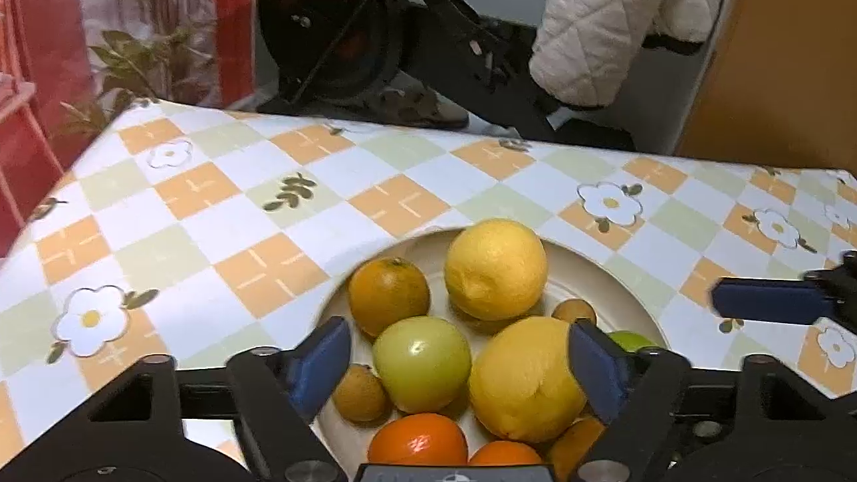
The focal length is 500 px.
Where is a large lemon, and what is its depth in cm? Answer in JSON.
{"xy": [496, 262], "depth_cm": 25.6}
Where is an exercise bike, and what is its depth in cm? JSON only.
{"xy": [337, 16], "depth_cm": 111.2}
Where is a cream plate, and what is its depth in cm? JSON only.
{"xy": [574, 274], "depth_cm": 30.5}
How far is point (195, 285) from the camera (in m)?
0.278
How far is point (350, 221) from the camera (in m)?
0.343
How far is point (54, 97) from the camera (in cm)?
58.5
